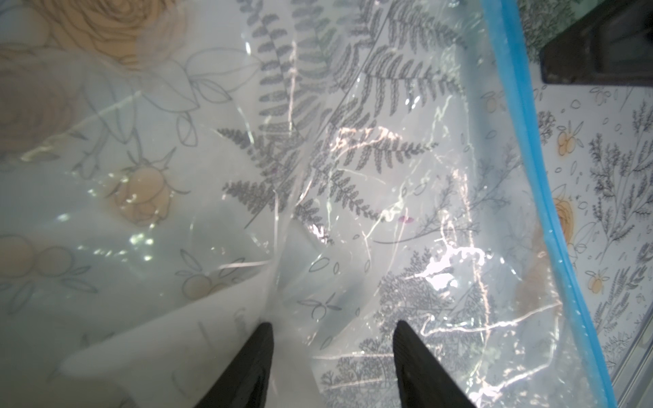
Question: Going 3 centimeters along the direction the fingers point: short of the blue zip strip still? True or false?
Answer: true

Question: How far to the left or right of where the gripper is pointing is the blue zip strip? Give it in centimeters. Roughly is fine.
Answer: 19 centimeters to the right

